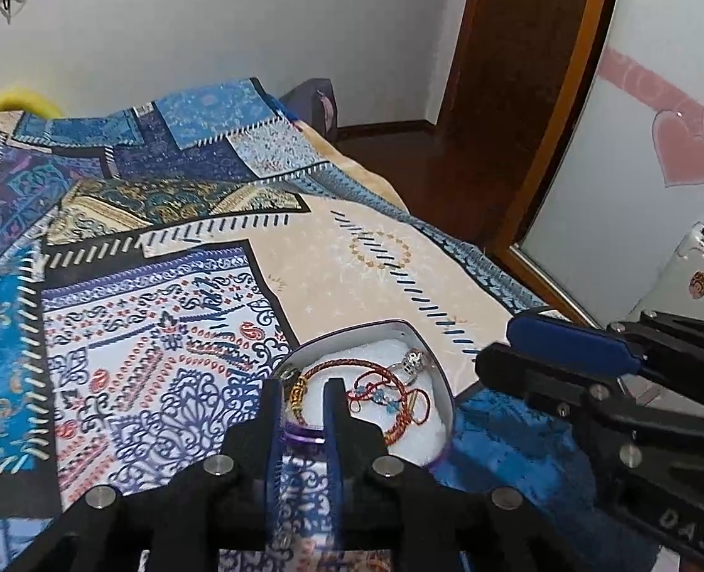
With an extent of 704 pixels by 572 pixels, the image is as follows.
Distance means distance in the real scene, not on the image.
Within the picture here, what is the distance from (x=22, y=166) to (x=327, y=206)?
42.4cm

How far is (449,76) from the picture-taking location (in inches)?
74.19

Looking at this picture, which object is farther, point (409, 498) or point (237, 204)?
point (237, 204)

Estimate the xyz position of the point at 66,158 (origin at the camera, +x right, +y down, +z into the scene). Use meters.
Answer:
(-0.447, -0.210, 0.468)

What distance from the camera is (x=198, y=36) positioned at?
1.10 meters

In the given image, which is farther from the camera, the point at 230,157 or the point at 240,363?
the point at 230,157

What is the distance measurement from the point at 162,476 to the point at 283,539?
72 millimetres

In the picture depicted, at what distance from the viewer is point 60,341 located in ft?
0.66

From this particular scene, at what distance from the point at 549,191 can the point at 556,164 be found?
0.10 m

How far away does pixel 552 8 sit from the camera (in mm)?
1230

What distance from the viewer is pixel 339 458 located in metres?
0.08

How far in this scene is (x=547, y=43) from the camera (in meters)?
1.34

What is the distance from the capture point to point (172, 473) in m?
0.17

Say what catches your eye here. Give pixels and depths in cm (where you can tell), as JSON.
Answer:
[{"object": "purple heart-shaped tin", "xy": [444, 392], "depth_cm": 20.1}, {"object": "gold ring", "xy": [371, 571]}, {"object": "wooden door", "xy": [531, 47], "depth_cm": 141.7}, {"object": "patterned bedspread", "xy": [154, 342], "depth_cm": 22.4}, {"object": "silver ring", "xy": [413, 361]}]

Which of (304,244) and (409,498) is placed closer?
(409,498)

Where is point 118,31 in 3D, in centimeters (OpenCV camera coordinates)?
(-74.1, -86.3, 90.0)

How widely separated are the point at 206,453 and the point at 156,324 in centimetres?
9.7

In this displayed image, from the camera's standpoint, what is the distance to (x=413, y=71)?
1846 millimetres
